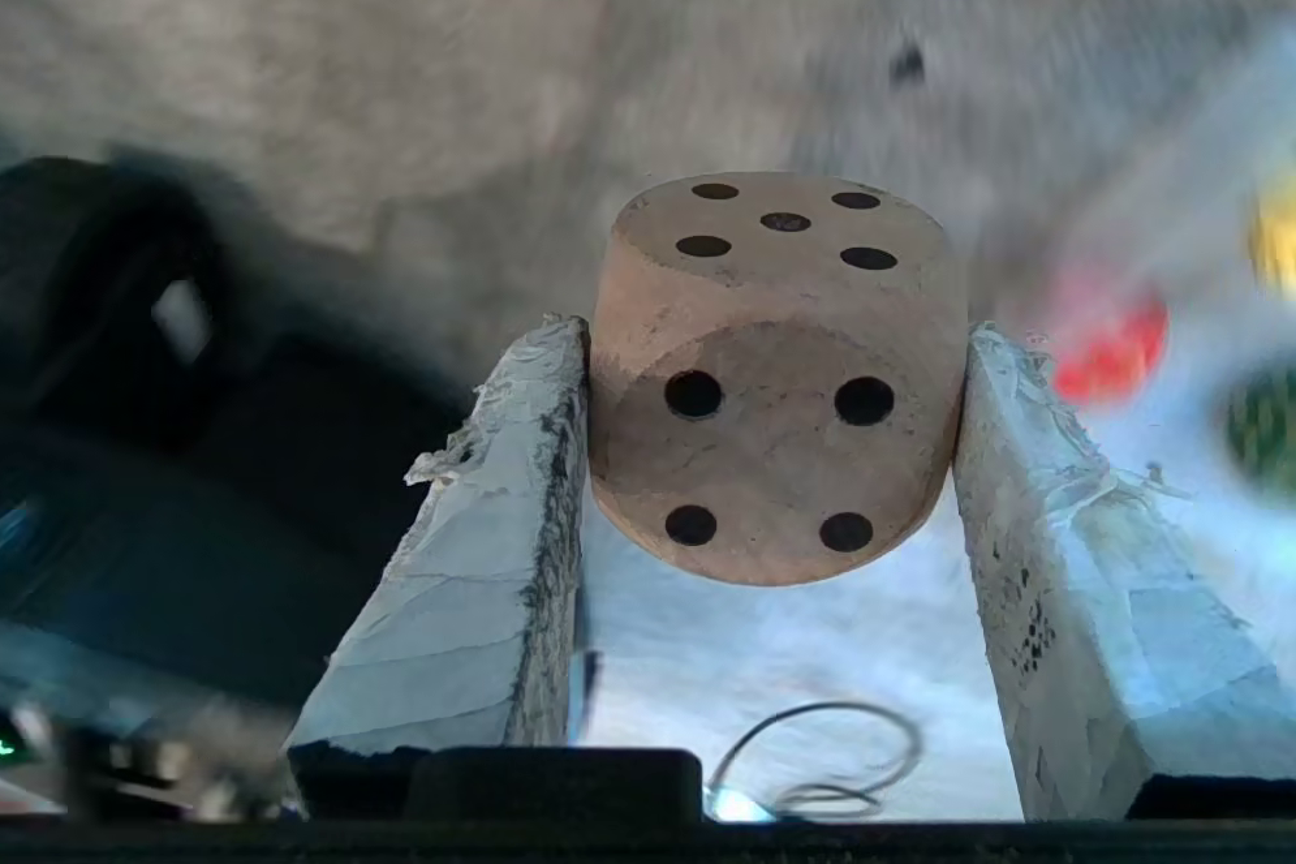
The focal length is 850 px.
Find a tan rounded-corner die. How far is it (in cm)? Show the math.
Pixel: (776, 360)
Opposite edges: (592, 363), (960, 396)
Size in the image = √((960 - 592)² + (396 - 363)²) = 369 px
True size ≈ 5.1 cm
Depth = focal length · true size / size in the image = 850 · 5.1 / 369 = 11.7 cm
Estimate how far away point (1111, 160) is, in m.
0.330
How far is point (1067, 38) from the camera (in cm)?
29.9
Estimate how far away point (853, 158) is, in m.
0.353
